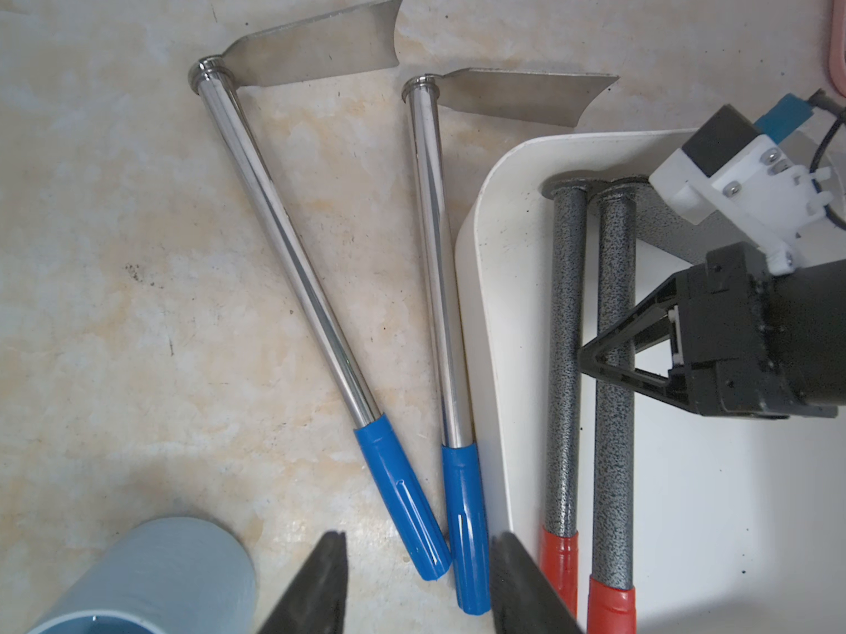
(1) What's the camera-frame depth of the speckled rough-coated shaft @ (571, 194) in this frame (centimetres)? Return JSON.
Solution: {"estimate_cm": 24.0}
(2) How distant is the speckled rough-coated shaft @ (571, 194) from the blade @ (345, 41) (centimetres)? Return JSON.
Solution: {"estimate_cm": 17.5}
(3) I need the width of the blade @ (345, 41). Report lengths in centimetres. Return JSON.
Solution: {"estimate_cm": 3.9}
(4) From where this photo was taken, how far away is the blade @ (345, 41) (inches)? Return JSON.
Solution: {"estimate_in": 9.6}
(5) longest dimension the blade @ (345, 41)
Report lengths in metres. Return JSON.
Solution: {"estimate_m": 0.110}
